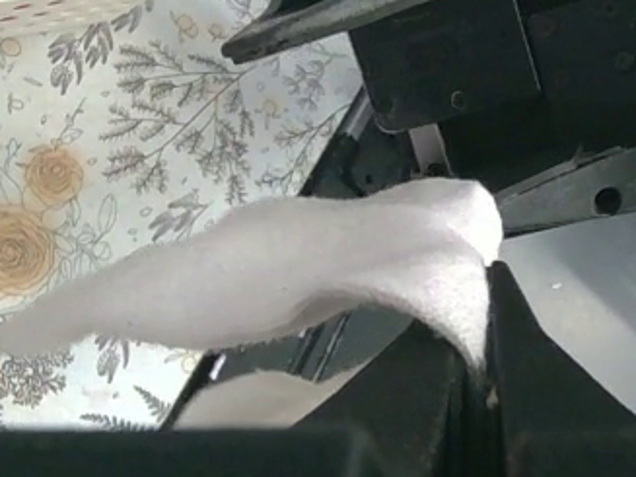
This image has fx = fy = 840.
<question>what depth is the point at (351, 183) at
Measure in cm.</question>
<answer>Approximately 54.6 cm.</answer>
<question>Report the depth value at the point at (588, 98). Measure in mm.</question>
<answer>Approximately 222 mm.</answer>
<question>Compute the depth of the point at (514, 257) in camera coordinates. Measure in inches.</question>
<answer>Approximately 25.2 in.</answer>
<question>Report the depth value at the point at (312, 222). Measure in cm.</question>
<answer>Approximately 15.2 cm.</answer>
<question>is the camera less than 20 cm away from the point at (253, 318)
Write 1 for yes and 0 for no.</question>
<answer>1</answer>
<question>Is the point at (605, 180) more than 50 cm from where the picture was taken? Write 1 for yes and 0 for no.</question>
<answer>0</answer>
